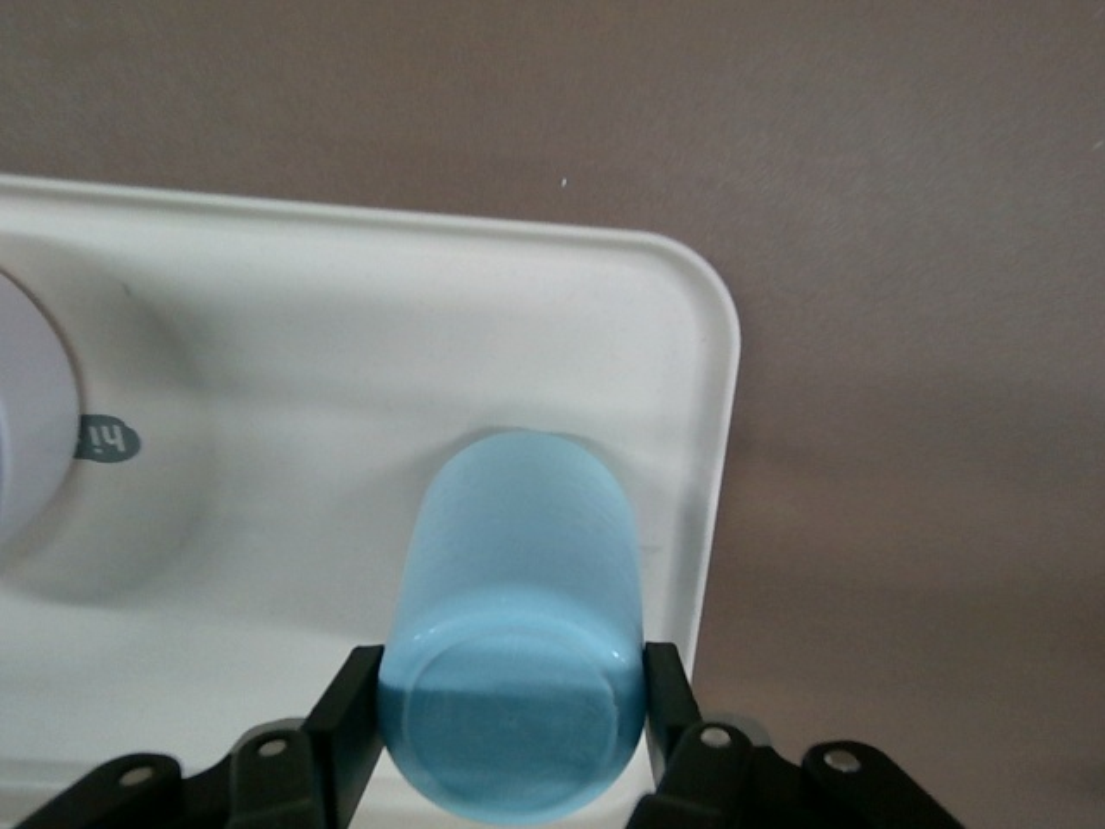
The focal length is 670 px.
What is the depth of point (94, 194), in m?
0.195
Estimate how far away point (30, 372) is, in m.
0.179
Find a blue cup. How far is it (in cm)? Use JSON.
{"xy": [513, 650], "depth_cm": 13.1}
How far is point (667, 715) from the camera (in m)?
0.124
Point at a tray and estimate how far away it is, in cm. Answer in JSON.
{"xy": [691, 370], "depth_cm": 21.4}
